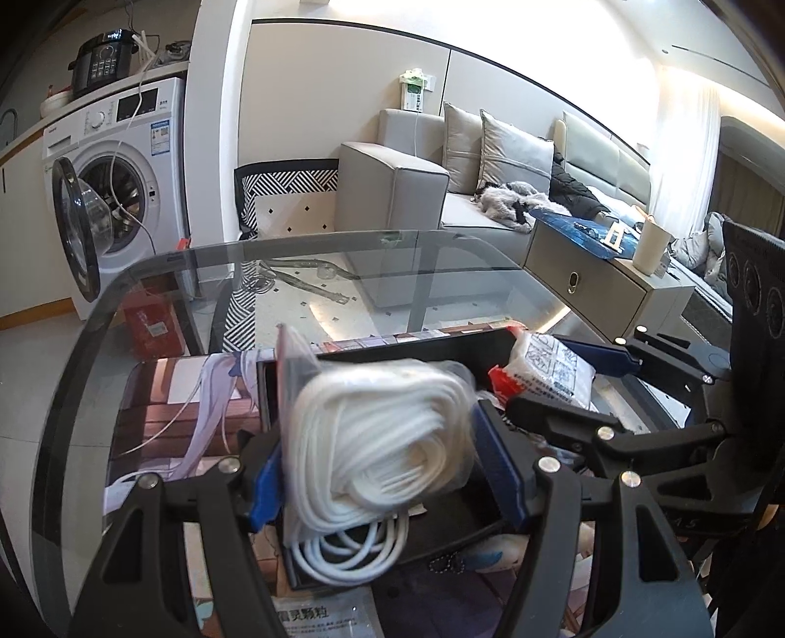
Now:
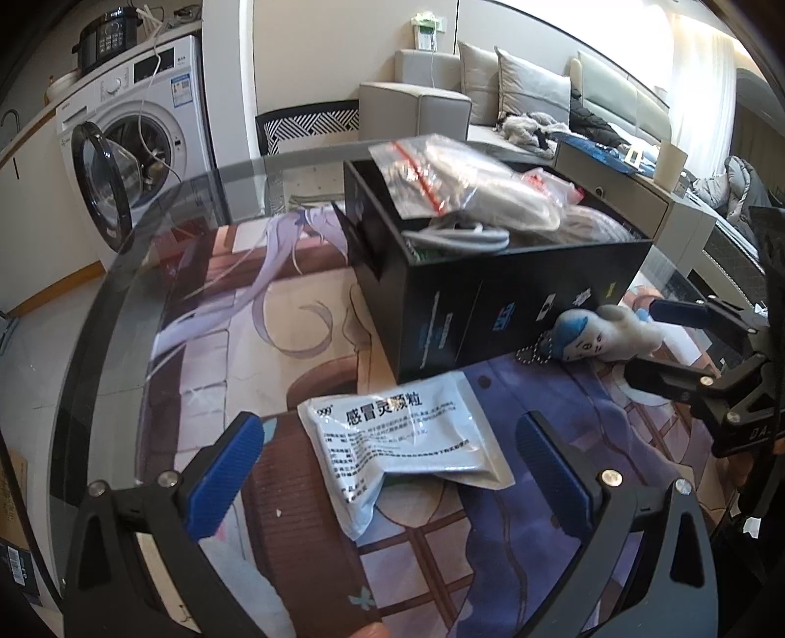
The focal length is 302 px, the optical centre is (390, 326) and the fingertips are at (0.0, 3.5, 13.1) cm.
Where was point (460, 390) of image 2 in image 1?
[365, 605]
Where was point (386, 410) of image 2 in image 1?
[298, 617]
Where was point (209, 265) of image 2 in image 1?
[147, 415]
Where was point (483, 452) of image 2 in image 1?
out of view
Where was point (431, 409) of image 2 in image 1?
[336, 620]
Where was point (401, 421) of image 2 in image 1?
[309, 628]
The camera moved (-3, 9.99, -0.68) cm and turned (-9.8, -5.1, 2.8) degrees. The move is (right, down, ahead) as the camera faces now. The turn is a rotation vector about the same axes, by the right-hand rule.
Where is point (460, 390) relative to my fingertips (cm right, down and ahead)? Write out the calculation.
In image 1: (365, 605)
Lens distortion: too large to triangulate
Depth ≈ 13.9 cm
Right of the camera ≈ 3.4 cm
Down from the camera ≈ 3.1 cm
From the fingertips = (right, down, depth) - fingertips = (3.4, 3.1, 13.9) - (0.0, 3.5, 13.1) = (3.4, -0.4, 0.8) cm
If I closed now, would that point be between the fingertips? maybe
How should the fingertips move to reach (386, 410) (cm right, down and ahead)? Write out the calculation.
In image 1: (298, 617)
Lens distortion: too large to triangulate
Depth ≈ 13.2 cm
Right of the camera = (x - centre x) * depth / focal length = (386 - 390) * 13.2 / 302 = -0.2 cm
Down from the camera = (y - centre y) * depth / focal length = (410 - 326) * 13.2 / 302 = 3.7 cm
From the fingertips = (right, down, depth) - fingertips = (-0.2, 3.7, 13.2) - (0.0, 3.5, 13.1) = (-0.2, 0.2, 0.1) cm
If I closed now, would that point be between the fingertips? yes
